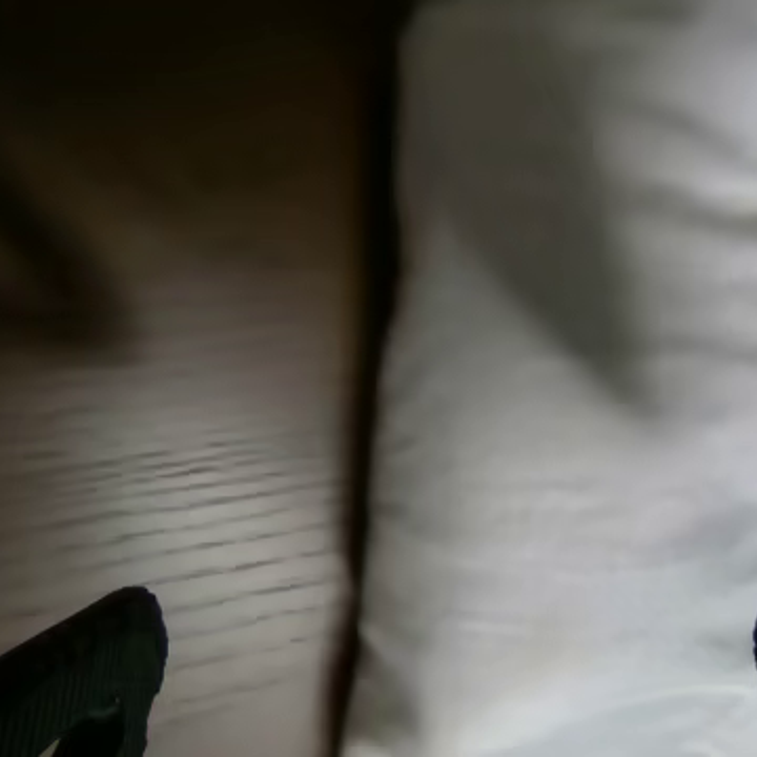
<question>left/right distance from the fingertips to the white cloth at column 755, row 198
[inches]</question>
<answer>right by 2.4 inches</answer>
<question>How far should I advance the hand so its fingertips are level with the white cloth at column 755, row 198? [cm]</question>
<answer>approx. 7.4 centimeters</answer>
